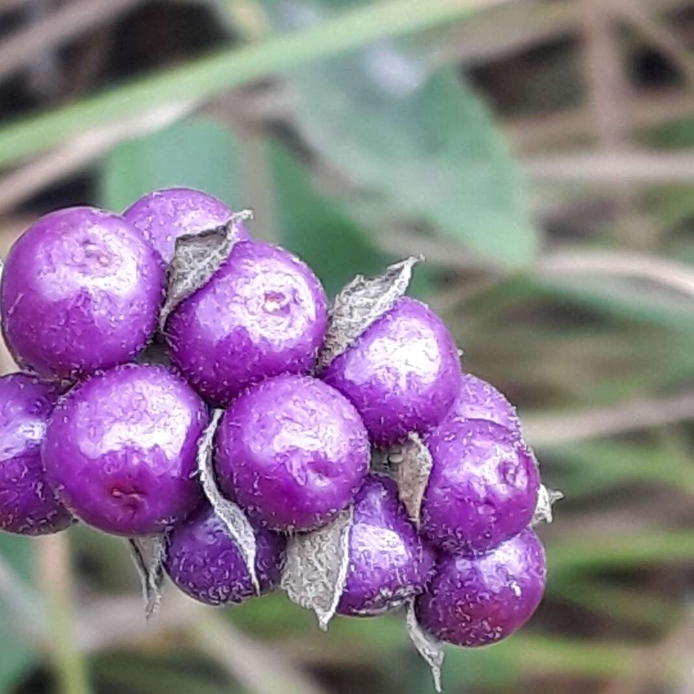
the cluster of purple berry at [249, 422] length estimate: 1.4cm
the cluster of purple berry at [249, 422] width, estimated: 0.8cm
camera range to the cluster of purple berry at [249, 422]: 5.3cm
